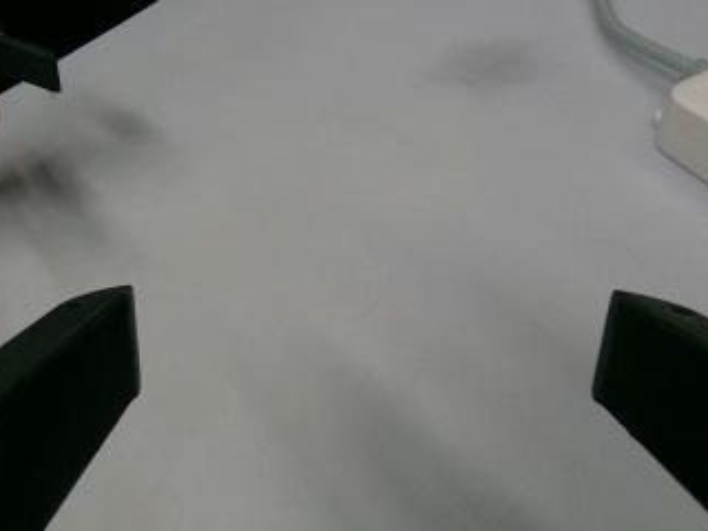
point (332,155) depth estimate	29 centimetres.
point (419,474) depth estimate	17 centimetres.
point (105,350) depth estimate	8 centimetres.
